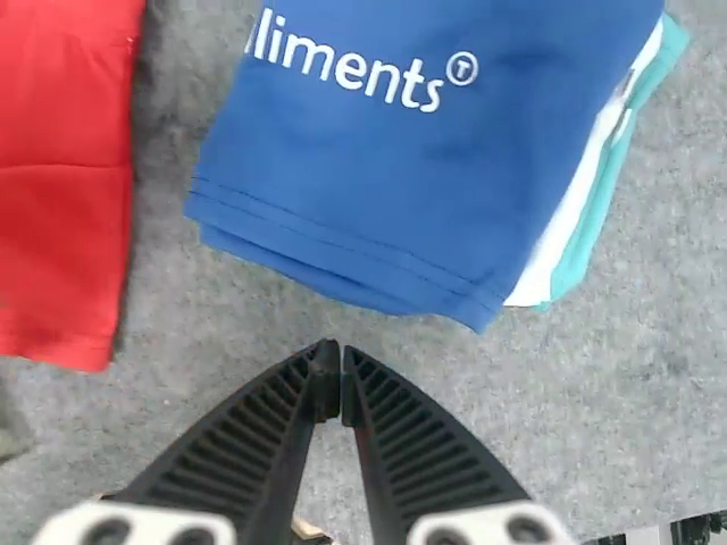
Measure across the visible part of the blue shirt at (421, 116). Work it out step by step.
True size: about 17.4 cm
Edge pixels: (248, 42), (610, 197)
Size in pixels = sqrt((610 - 248)^2 + (197 - 42)^2) = 394 px
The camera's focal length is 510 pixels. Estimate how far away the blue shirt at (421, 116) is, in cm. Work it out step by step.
Distance from the camera = focal length * true size / size in pixels = 510 * 17.4 / 394 = 22.5 cm
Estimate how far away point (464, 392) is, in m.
0.28
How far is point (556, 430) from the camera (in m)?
0.29
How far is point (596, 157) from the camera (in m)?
0.21
